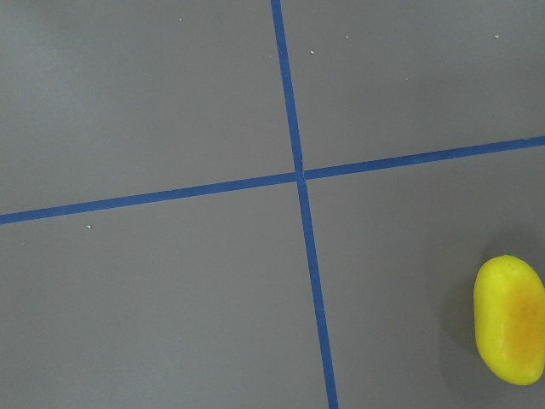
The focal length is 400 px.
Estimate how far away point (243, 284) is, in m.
0.424
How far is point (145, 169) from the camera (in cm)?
43.2
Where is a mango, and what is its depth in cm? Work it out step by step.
Position in the image: (509, 320)
Edge pixels: (509, 255), (509, 383)
Apparent size = 383 - 255 = 128 px
True size ≈ 11.9 cm
Depth = focal length × true size / apparent size = 400 × 11.9 / 128 = 37.2 cm
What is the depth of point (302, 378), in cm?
41.9
